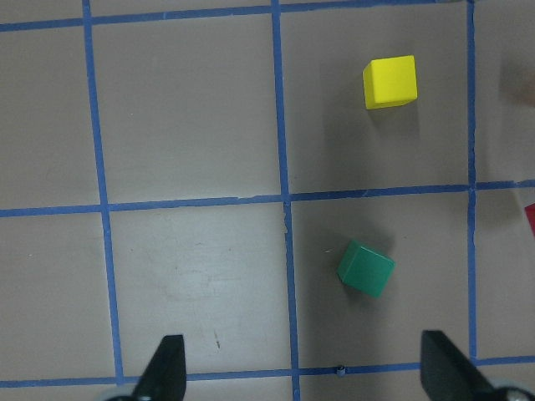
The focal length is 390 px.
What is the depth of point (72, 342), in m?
0.527
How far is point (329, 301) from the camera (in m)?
0.518
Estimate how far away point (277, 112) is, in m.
0.497
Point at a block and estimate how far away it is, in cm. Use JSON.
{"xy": [389, 78], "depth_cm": 44.2}
